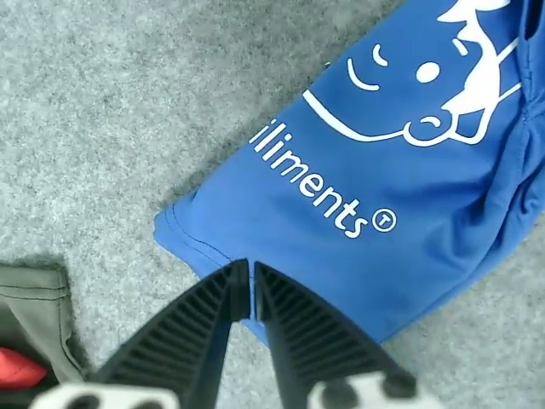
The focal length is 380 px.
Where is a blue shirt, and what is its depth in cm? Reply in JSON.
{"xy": [394, 183], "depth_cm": 20.5}
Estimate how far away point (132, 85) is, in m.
0.208
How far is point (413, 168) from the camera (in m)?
0.204
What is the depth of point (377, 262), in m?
0.214
